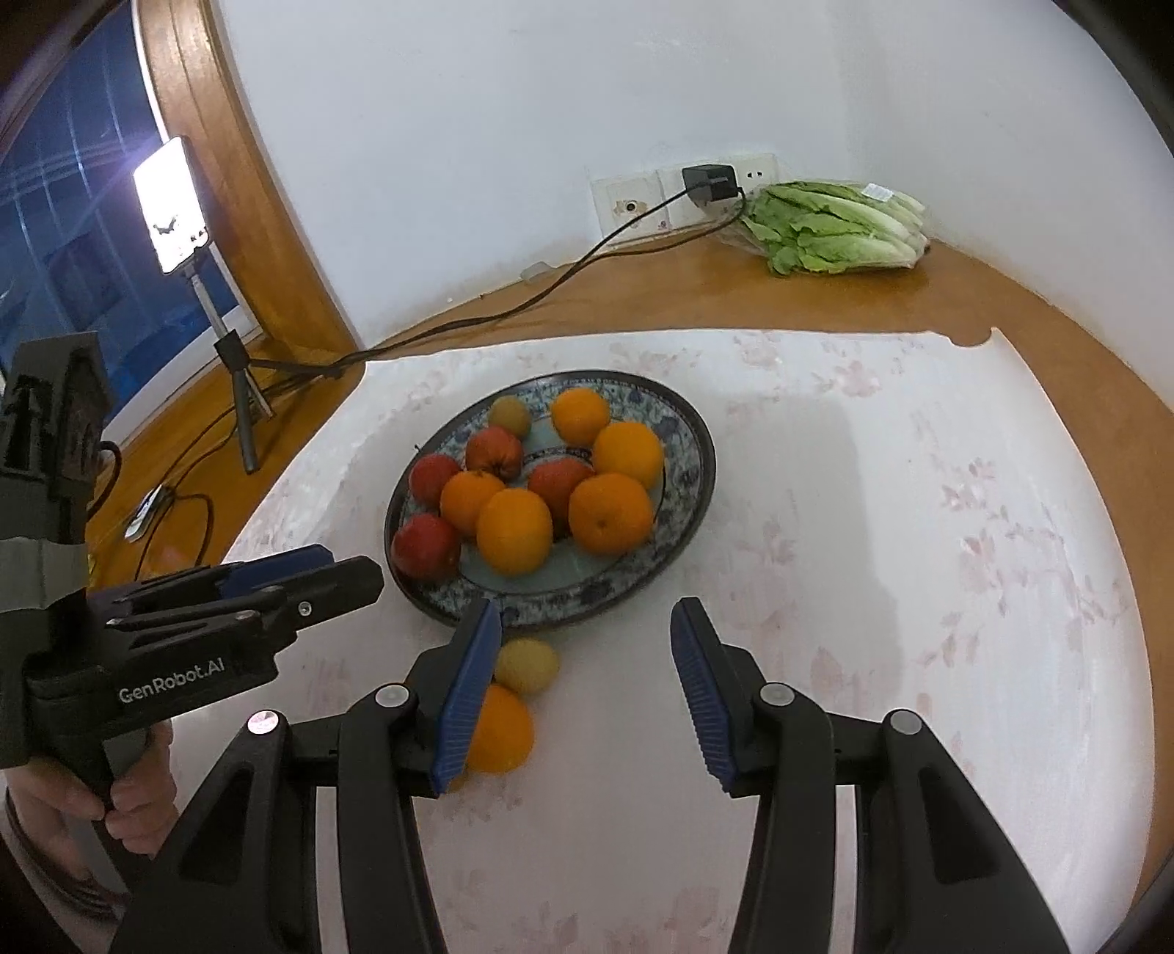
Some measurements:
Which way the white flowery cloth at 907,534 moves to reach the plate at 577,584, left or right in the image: left.
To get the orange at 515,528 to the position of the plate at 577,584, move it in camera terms 2.5 centimetres right, 2.5 centimetres down and 1.0 centimetres forward.
